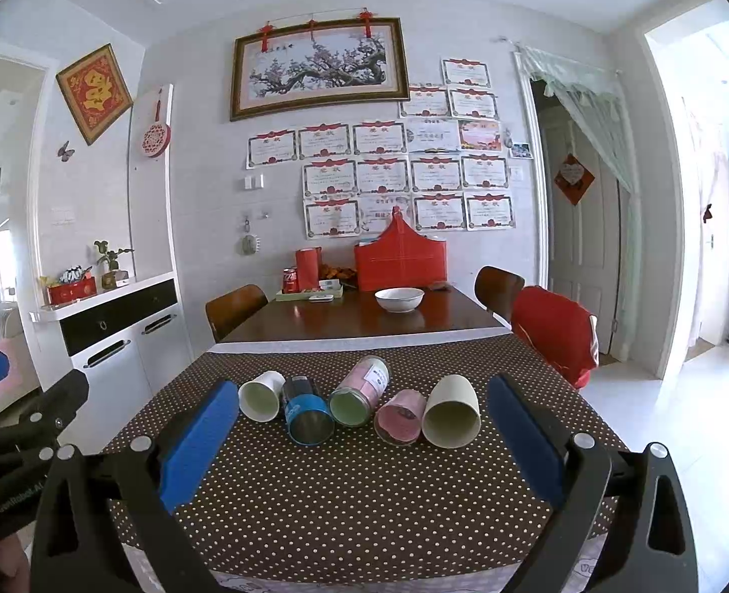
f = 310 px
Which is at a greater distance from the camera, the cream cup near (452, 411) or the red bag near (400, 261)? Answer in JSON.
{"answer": "red bag"}

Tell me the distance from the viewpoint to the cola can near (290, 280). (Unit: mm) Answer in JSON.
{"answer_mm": 1295}

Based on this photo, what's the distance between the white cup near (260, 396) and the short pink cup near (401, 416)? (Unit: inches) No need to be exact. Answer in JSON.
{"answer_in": 9}

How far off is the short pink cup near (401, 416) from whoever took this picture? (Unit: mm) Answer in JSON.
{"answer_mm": 366}

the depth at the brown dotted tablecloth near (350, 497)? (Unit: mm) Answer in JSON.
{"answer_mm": 297}

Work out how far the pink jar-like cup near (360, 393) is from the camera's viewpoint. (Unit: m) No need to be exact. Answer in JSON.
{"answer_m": 0.41}

